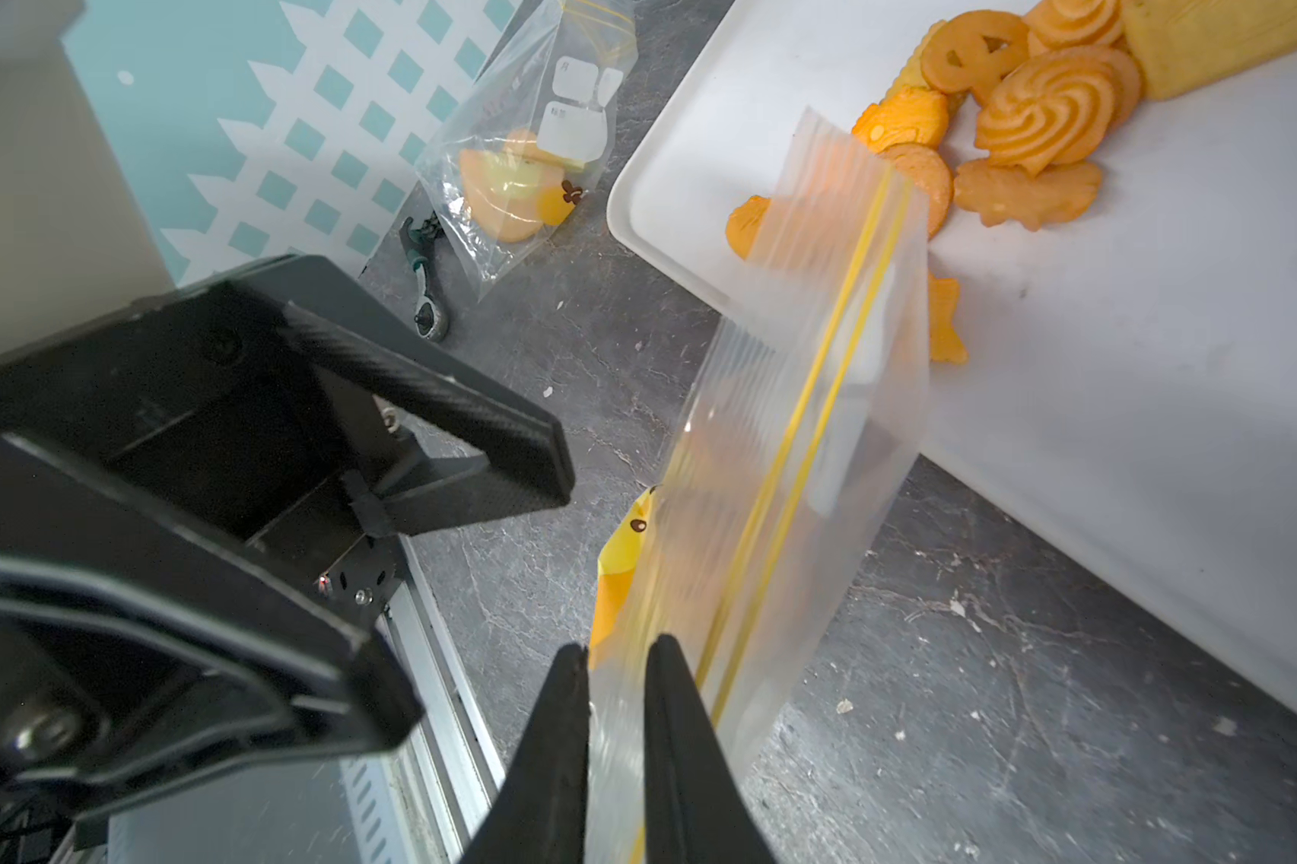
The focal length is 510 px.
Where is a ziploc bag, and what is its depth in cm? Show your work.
Position in the image: (513, 158)
Edge pixels: (481, 77), (601, 173)
Size in the image = √((601 − 481)² + (173 − 77)²) = 154 px
Actual size ≈ 9.5 cm
Distance = focal length × actual size ÷ size in the image = 510 × 9.5 ÷ 154 = 31.5 cm
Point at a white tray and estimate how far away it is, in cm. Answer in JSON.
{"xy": [1142, 415], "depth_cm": 17.0}
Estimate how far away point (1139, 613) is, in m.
0.160
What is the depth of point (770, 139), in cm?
28.9
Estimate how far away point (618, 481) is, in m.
0.289
